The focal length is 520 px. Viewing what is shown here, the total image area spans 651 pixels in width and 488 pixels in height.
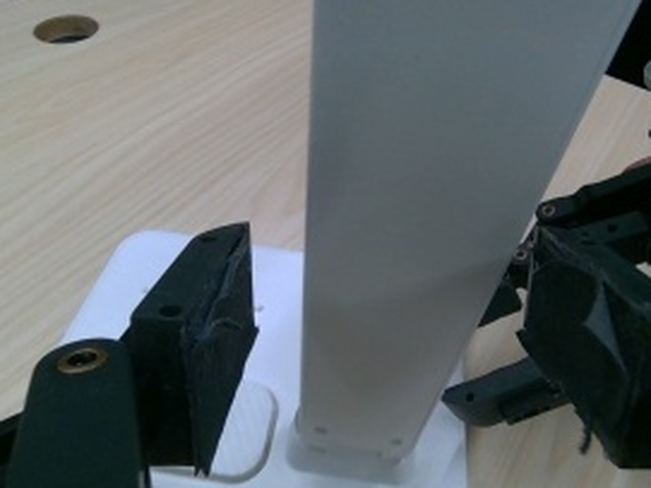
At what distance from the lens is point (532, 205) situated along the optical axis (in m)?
0.106

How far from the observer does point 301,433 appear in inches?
7.84

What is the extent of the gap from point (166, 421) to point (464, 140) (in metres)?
0.070

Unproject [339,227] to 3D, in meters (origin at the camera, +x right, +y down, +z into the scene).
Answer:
(0.003, -0.004, 0.118)

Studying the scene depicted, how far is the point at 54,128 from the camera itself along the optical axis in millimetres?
340

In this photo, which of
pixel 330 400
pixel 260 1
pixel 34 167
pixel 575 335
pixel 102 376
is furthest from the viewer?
pixel 260 1

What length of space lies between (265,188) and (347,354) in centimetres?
17.6

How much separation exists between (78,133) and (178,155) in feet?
0.227

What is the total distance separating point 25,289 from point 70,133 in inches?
4.86

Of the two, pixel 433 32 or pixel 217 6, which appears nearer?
pixel 433 32

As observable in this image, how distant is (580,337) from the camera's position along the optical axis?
8.5 centimetres

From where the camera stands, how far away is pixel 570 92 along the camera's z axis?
0.088 m

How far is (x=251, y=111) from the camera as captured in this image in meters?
0.362

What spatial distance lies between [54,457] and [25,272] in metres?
0.244

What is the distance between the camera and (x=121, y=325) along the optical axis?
22.9 cm

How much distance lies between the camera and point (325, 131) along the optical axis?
101mm

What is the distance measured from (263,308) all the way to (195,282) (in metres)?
0.164

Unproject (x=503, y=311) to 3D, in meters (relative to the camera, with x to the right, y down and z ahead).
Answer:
(0.070, 0.026, 0.202)

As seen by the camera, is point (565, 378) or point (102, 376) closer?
point (102, 376)

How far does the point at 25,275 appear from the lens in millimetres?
263

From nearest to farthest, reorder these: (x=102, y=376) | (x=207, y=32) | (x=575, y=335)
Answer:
(x=102, y=376)
(x=575, y=335)
(x=207, y=32)

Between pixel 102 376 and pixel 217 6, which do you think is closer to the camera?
pixel 102 376

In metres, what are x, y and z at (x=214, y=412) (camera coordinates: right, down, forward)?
(-0.017, 0.027, 0.083)
